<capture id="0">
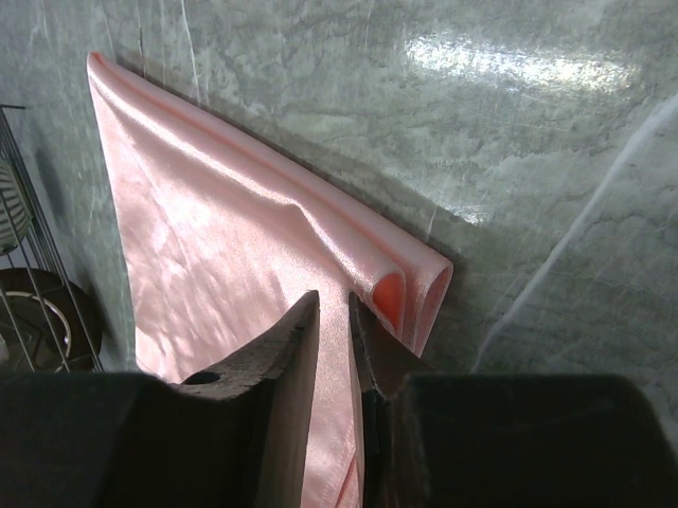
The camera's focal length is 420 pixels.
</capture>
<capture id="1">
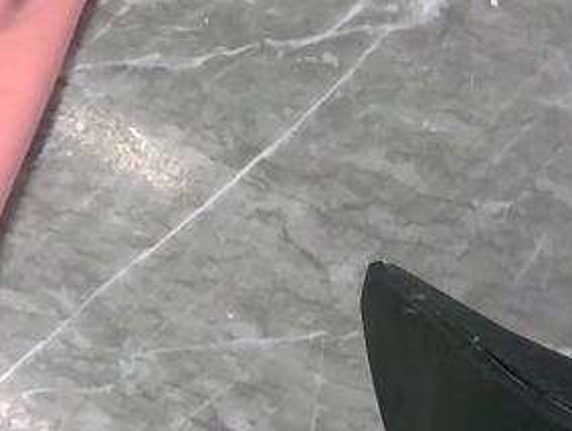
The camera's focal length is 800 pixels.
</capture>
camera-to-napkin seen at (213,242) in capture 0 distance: 215 mm
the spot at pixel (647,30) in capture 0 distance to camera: 75 mm
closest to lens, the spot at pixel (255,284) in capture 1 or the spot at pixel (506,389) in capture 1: the spot at pixel (506,389) in capture 1
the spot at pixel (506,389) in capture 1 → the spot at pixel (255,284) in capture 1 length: 299 mm
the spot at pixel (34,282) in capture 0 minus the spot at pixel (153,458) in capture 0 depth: 401 mm
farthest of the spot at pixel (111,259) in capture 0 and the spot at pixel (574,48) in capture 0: the spot at pixel (111,259) in capture 0
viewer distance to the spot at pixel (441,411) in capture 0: 31 mm
